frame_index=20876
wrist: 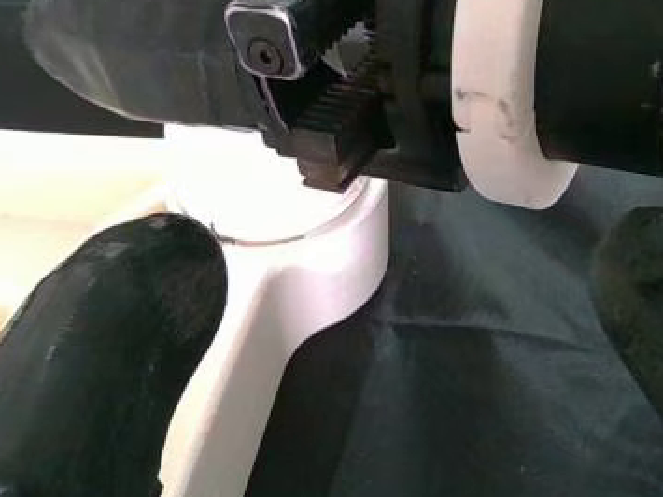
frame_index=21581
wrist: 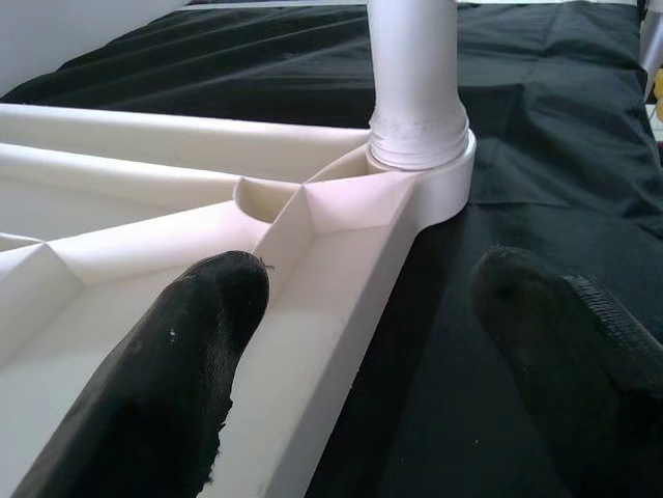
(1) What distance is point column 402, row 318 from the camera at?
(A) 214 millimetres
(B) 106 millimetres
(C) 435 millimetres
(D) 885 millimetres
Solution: A
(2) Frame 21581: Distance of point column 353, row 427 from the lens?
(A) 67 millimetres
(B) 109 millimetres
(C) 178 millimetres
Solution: C
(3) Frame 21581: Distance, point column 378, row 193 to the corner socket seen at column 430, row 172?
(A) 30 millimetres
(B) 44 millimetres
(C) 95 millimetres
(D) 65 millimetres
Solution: A
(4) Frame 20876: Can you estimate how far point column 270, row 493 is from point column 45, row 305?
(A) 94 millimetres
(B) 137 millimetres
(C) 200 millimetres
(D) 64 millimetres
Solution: B
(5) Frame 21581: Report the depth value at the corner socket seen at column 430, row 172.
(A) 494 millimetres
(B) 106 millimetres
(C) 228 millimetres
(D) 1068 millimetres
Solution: C
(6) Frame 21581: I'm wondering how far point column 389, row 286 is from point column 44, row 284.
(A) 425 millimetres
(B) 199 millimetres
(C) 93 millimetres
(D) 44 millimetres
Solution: B
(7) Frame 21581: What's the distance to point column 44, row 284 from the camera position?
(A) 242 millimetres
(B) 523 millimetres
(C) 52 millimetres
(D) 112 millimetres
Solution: A
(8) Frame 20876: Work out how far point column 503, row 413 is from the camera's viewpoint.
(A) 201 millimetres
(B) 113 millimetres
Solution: A
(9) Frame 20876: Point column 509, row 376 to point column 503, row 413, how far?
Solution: 12 millimetres
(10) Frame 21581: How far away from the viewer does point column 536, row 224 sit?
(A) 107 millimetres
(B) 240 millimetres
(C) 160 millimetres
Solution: B
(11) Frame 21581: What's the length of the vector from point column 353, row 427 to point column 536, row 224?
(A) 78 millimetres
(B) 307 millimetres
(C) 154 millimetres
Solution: C
